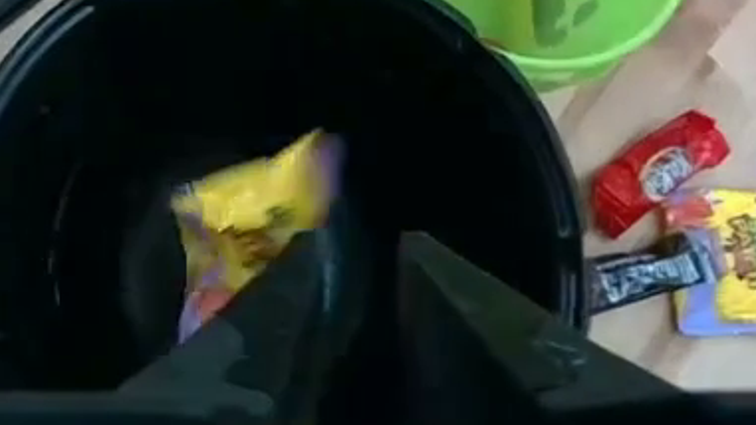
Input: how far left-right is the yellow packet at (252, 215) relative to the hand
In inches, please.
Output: left: 1.2 inches
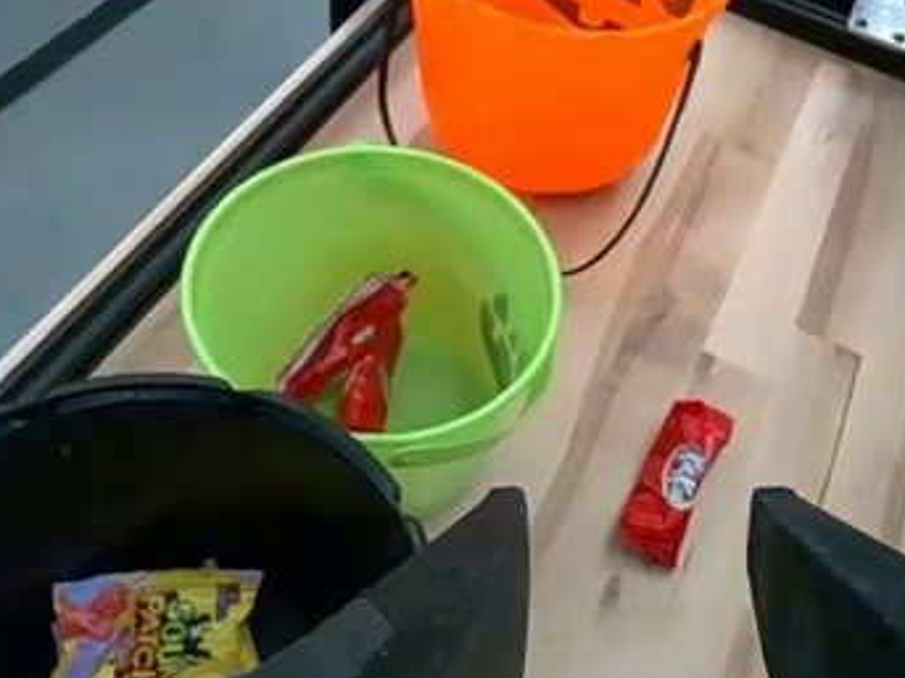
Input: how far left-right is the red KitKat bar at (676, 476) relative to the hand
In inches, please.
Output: right: 1.7 inches
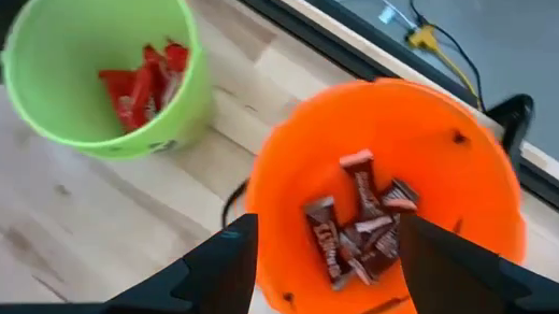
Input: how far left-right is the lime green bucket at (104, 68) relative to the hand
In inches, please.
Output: left: 8.3 inches
